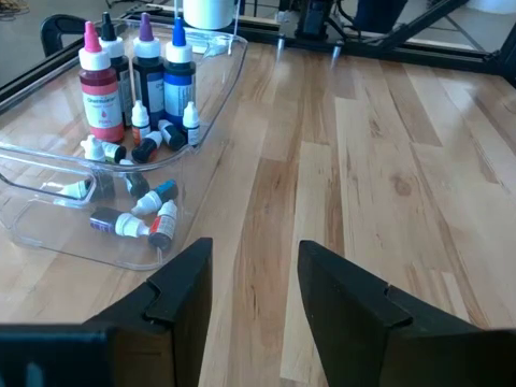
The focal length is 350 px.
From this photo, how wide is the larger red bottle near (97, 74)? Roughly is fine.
3cm
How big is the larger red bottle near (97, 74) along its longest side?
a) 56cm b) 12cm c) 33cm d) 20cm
b) 12cm
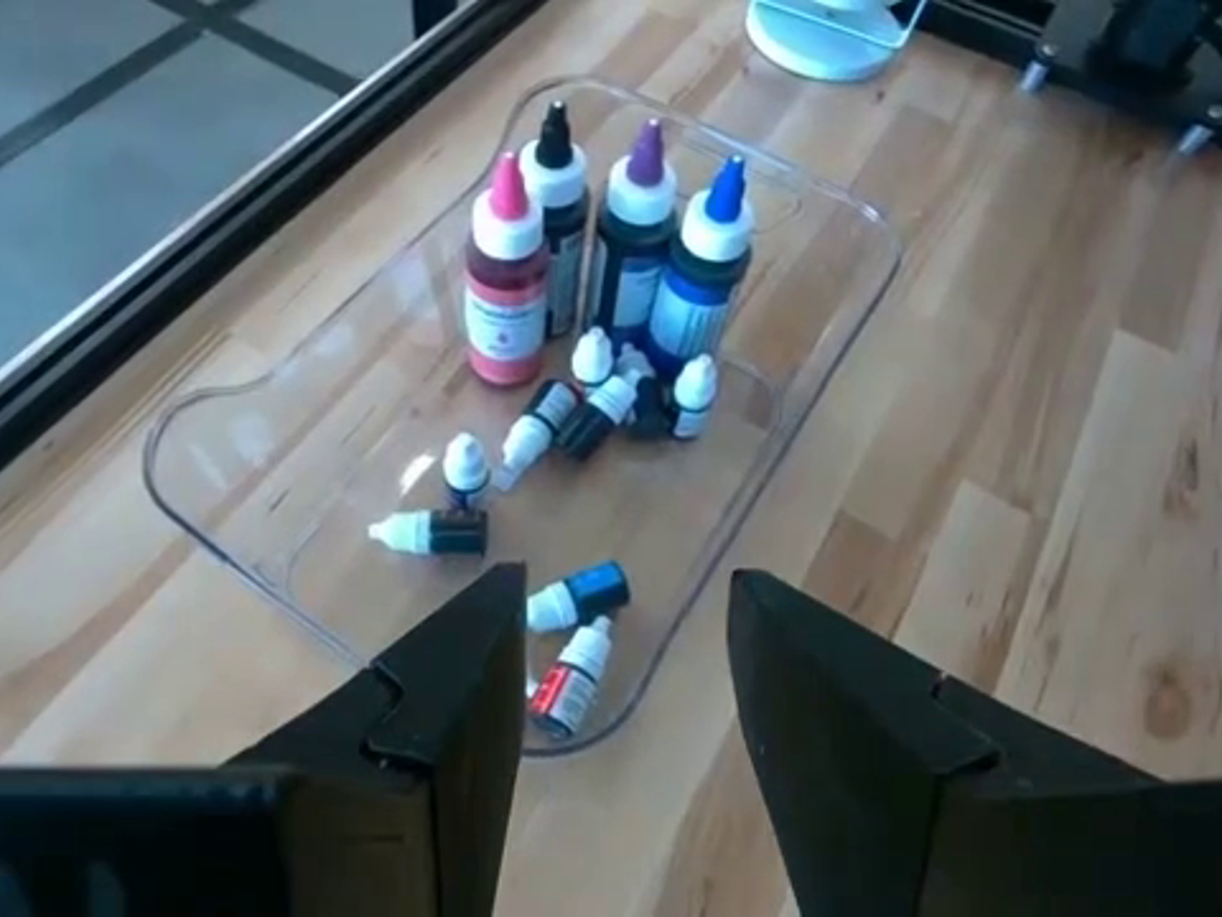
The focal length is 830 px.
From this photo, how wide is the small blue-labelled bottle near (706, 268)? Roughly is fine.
3cm
